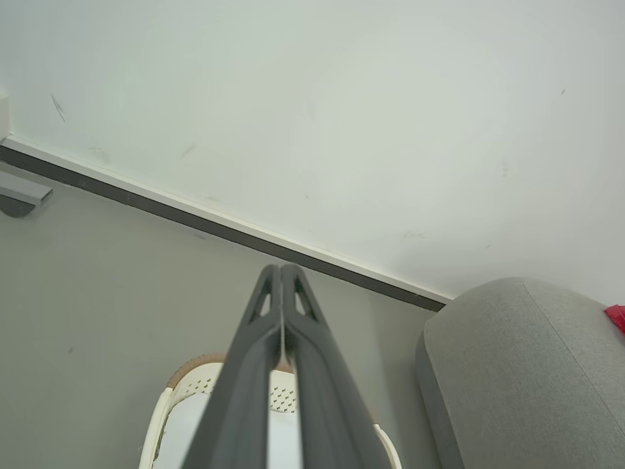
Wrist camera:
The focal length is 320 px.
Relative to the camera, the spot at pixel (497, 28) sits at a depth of 57.4 centimetres.
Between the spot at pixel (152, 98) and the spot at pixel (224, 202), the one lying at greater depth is the spot at pixel (224, 202).
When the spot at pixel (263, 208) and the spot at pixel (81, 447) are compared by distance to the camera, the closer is the spot at pixel (81, 447).
